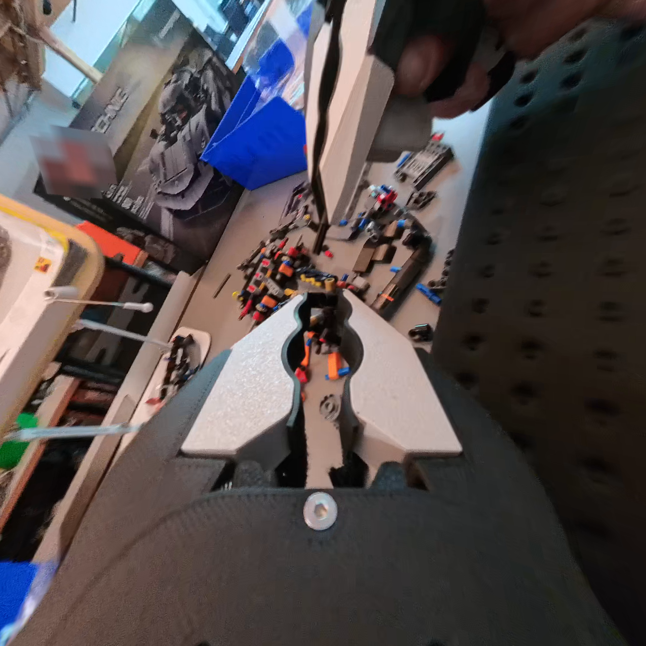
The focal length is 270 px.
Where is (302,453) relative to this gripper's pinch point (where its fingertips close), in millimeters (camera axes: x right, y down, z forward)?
(-16, 117, 60)

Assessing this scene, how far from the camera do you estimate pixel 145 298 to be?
4.175 feet

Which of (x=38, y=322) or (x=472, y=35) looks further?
(x=38, y=322)

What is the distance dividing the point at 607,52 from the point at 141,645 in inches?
11.92

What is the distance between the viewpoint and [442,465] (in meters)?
0.06

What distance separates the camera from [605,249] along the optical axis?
12.4 cm

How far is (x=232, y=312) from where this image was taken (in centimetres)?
39.5

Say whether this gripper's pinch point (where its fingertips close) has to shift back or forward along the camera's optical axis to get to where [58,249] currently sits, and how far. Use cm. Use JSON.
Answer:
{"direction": "forward", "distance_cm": 14.2}

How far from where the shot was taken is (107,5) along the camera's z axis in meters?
4.89

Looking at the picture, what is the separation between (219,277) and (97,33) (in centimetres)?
793.7

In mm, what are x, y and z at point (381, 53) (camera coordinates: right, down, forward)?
(23, -105, 105)

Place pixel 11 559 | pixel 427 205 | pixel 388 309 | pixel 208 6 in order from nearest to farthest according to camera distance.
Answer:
pixel 388 309 → pixel 427 205 → pixel 11 559 → pixel 208 6

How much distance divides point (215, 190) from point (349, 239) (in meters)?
0.42

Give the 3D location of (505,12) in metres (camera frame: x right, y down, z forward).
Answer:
(0.090, -0.152, 0.133)

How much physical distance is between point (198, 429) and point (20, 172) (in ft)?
25.46

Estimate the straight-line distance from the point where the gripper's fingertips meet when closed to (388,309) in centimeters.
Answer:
7.8

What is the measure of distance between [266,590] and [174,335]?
0.54m

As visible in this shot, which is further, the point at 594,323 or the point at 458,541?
the point at 594,323

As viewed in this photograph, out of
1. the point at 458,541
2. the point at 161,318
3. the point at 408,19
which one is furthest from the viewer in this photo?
the point at 161,318

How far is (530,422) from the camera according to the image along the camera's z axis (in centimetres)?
11.6

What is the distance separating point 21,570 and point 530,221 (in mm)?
792

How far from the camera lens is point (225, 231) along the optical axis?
1.872 ft

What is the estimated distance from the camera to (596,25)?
0.17 metres

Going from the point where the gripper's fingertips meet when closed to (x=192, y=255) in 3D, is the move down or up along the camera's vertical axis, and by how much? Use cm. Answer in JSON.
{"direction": "up", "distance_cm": 12.2}

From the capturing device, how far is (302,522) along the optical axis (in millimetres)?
48

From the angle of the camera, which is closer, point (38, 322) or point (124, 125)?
point (38, 322)

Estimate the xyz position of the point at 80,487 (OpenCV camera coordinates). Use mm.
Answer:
(-465, 315, 520)
